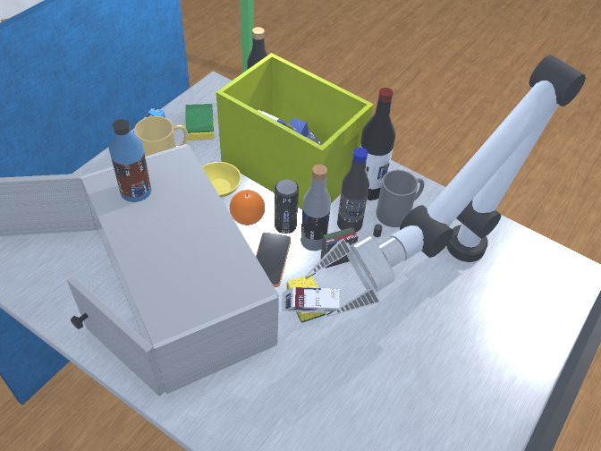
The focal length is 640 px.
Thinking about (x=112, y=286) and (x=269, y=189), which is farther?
(x=269, y=189)

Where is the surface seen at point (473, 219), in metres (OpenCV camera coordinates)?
(0.371, -0.012, 1.363)

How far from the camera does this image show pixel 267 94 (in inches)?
64.13

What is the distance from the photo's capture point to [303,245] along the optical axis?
1.458 metres

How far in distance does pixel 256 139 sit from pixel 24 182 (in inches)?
19.71

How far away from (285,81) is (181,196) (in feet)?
1.474

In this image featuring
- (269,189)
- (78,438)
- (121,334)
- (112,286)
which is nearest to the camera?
(121,334)

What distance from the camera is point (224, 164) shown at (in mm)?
1575

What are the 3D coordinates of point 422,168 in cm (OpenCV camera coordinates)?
(54.6, -25.4, 284.6)

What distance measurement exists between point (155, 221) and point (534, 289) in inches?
32.79

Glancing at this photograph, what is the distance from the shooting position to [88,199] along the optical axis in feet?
4.538

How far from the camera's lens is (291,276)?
55.37 inches

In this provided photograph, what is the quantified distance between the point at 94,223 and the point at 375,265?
2.239 ft

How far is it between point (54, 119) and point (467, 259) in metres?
1.060

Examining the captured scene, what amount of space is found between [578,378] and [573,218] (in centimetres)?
176.0

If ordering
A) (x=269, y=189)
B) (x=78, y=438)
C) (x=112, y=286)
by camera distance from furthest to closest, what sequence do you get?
(x=78, y=438) → (x=269, y=189) → (x=112, y=286)

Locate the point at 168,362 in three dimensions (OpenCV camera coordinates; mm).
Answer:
(-234, 244, 1142)

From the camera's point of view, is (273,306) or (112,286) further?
(112,286)

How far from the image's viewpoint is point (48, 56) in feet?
4.918

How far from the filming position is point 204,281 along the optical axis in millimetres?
1181

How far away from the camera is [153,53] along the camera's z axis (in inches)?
70.54

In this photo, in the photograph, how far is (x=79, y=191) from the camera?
1366 millimetres

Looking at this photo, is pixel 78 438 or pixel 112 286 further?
pixel 78 438
